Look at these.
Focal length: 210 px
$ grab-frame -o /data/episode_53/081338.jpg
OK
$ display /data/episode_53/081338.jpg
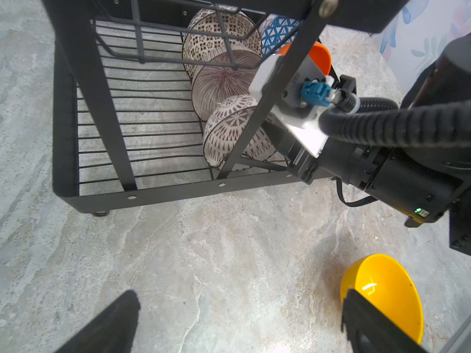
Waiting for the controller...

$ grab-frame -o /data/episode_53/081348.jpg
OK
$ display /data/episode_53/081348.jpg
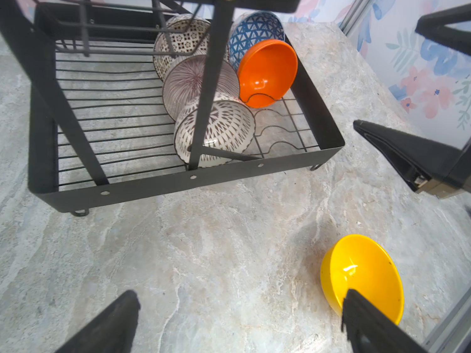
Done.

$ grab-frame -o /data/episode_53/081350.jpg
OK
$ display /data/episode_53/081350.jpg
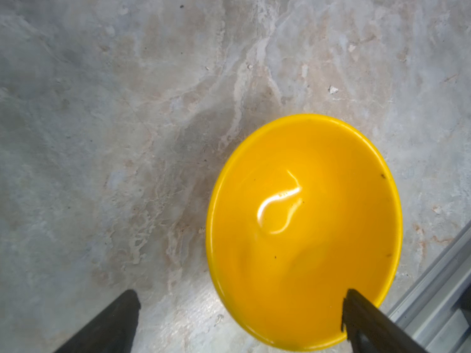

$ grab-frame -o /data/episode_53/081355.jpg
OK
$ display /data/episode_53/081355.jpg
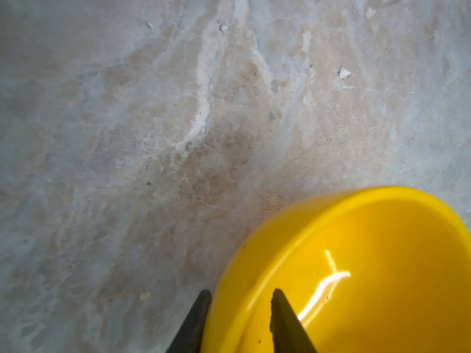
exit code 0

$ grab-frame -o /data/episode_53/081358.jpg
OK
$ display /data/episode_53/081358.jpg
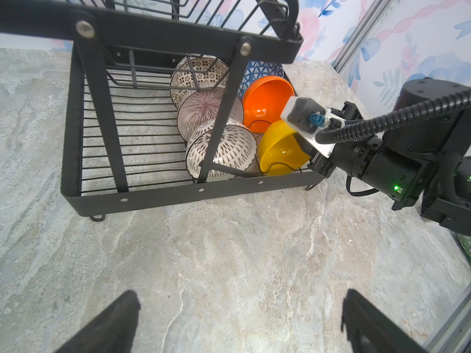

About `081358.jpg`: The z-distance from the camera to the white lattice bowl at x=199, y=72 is thirty-five centimetres.
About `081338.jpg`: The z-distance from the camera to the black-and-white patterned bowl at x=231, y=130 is twenty-four centimetres.
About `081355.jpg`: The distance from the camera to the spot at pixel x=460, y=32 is sixteen centimetres.
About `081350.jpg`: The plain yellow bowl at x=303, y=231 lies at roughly fourteen centimetres from the camera.
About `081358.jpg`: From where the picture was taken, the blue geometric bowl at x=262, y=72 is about forty-one centimetres away.
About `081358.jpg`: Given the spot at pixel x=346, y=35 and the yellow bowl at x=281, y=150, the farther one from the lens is the spot at pixel x=346, y=35.
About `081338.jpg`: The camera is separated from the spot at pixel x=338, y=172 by twenty centimetres.
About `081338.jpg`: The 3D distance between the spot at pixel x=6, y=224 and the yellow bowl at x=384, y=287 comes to forty-seven centimetres.
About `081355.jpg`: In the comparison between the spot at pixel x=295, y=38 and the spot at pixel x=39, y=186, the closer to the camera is the spot at pixel x=39, y=186.
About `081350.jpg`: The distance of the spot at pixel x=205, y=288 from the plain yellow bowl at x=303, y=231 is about eight centimetres.
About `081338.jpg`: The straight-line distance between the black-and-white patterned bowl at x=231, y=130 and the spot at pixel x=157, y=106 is fifteen centimetres.
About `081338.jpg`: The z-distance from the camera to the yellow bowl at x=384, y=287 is thirty centimetres.
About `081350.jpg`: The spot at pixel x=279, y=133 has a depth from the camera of eleven centimetres.
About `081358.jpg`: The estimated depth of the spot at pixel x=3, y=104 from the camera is thirty-four centimetres.
